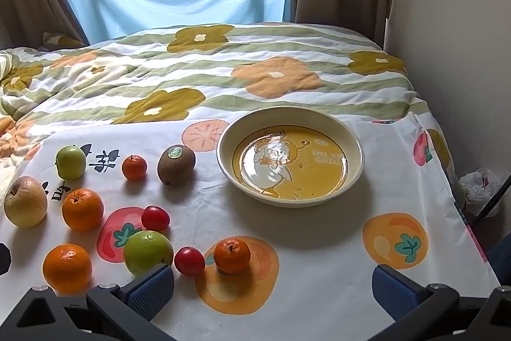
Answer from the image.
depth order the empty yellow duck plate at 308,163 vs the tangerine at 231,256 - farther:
empty yellow duck plate
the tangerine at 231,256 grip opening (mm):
41
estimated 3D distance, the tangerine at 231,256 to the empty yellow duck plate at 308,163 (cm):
18.8
